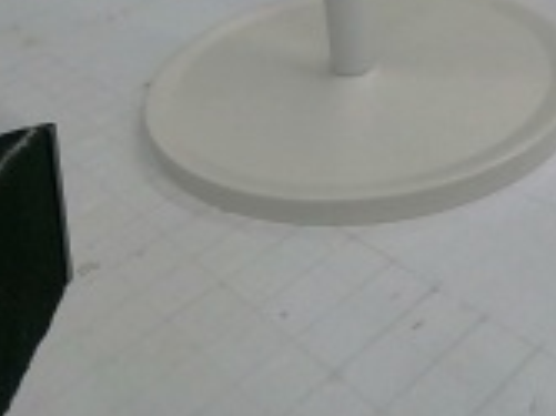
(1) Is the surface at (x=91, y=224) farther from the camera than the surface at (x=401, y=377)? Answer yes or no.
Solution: yes
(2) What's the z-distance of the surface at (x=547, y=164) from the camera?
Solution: 28.8 centimetres
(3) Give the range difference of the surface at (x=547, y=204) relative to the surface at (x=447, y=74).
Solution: -6.2 centimetres
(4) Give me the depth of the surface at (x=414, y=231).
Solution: 27.0 centimetres
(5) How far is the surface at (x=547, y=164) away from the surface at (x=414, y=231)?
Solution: 6.5 centimetres
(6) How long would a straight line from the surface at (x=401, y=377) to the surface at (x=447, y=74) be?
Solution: 16.3 centimetres
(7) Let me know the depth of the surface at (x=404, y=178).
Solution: 27.8 centimetres
